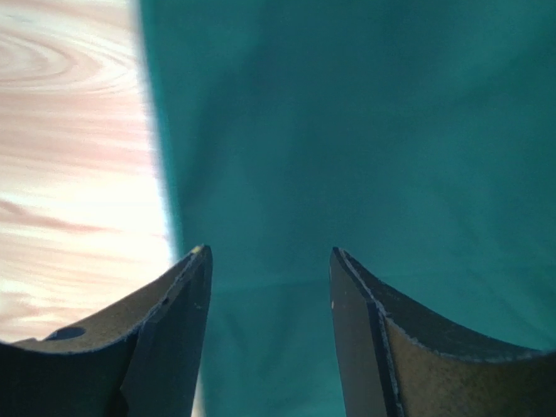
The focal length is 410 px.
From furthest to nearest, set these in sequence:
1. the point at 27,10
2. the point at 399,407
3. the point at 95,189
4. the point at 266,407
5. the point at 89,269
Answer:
the point at 266,407
the point at 89,269
the point at 95,189
the point at 27,10
the point at 399,407

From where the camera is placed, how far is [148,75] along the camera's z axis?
277mm

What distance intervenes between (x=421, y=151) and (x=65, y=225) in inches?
10.96

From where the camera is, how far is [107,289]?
13.18 inches

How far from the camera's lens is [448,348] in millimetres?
65

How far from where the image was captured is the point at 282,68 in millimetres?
280

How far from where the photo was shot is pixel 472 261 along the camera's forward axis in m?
0.335

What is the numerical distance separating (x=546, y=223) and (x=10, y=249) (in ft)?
1.402

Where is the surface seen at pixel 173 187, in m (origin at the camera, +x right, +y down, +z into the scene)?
(-0.079, -0.016, 0.307)

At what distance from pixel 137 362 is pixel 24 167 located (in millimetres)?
285

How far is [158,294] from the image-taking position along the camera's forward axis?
0.097m

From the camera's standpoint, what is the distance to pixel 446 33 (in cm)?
27.7

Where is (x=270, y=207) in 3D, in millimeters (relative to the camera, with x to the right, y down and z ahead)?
(-6, -1, 317)

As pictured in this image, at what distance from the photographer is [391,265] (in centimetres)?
33.3

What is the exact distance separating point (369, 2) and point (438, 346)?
0.849ft

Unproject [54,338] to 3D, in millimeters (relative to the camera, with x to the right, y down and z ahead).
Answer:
(-39, 23, 71)

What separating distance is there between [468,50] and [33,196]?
33.2 centimetres

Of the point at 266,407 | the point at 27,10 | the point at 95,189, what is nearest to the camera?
the point at 27,10

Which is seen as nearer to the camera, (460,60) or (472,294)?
(460,60)

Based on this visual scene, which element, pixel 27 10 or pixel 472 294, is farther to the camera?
pixel 472 294

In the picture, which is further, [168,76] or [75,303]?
[75,303]

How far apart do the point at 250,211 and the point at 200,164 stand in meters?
0.053

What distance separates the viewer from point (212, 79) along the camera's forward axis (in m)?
0.280
